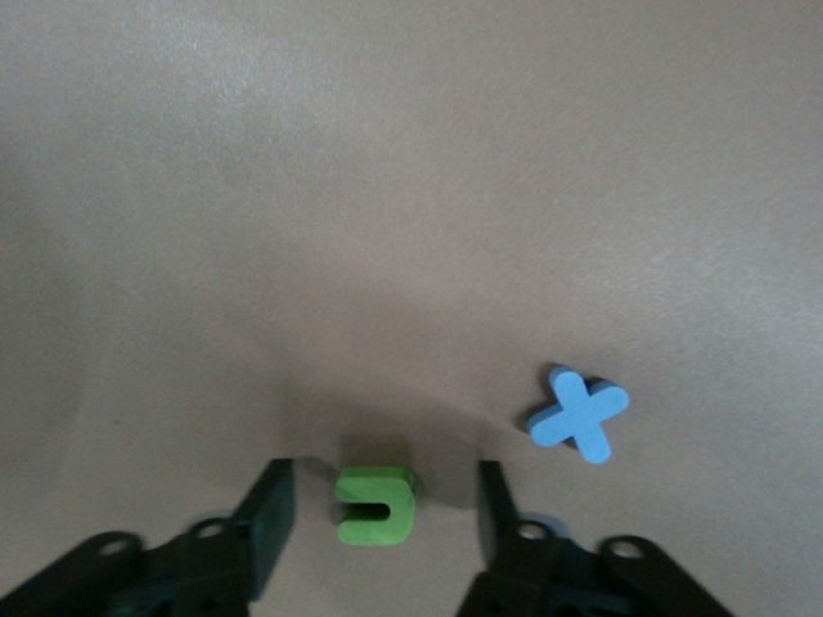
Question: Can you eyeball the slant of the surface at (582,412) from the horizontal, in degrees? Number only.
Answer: 0

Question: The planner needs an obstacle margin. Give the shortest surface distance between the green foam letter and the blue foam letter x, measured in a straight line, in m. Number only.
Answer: 0.038

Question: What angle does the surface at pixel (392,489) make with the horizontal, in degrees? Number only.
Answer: 2

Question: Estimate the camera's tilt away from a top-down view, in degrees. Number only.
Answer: 9

